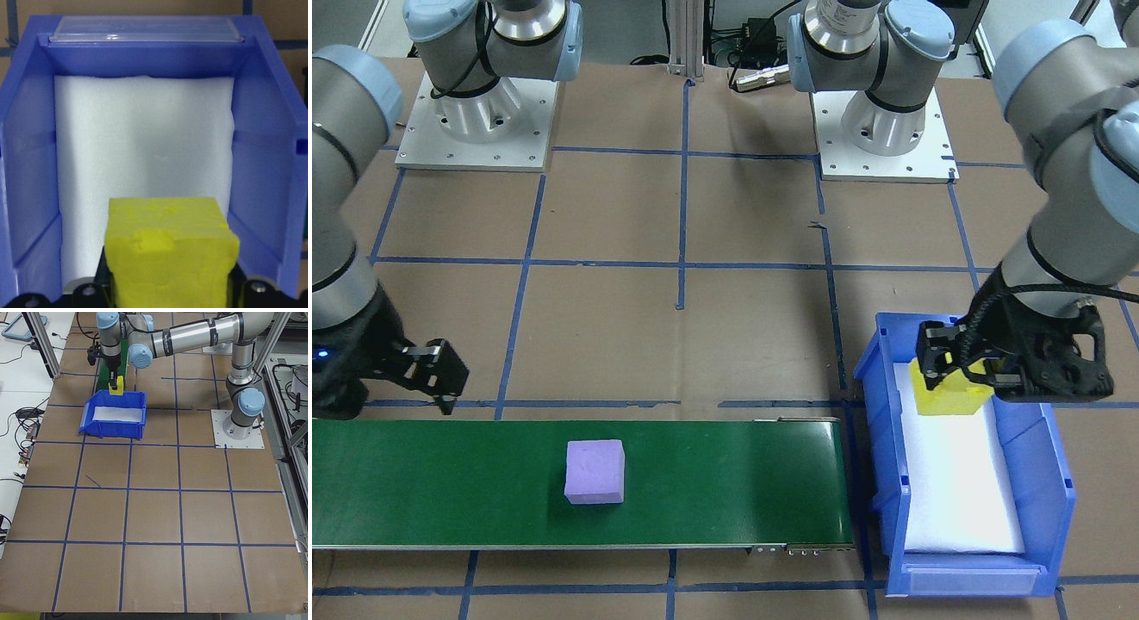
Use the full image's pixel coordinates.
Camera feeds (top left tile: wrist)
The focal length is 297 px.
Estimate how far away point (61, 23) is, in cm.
26.8
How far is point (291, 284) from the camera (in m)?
0.206
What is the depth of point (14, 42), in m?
0.310
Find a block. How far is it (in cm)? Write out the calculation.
Pixel: (171, 246)
Endpoints: (105, 252), (239, 252)
Span in pixels = 239 - 105 = 134 px
Physical span: about 5.8 cm
Distance from the camera = focal length * physical span / span in pixels = 297 * 5.8 / 134 = 12.9 cm
